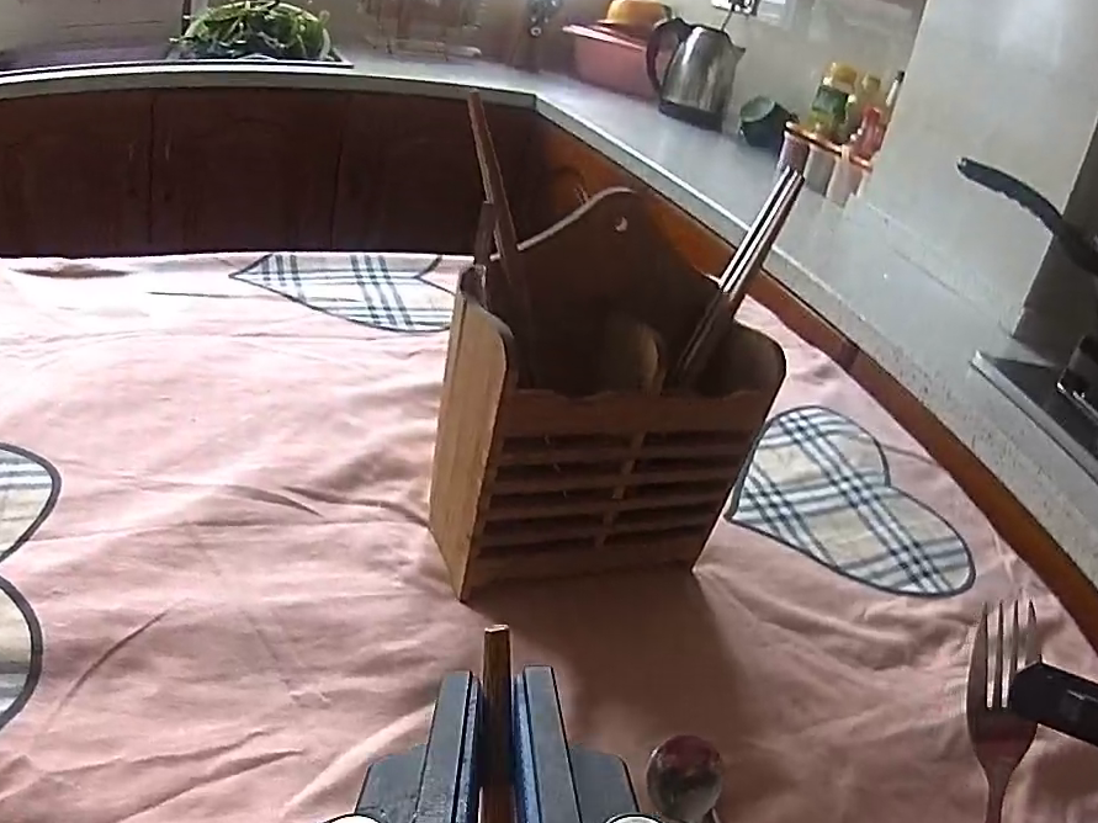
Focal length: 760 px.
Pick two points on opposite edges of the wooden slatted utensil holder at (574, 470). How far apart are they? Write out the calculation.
Actual span ≈ 18.8 cm
Edges: (591, 571), (634, 196)
Span in the image = √((634 - 591)² + (571 - 196)²) = 377 px
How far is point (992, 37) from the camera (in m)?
0.721
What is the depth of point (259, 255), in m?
0.628
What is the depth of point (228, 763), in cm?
27.1
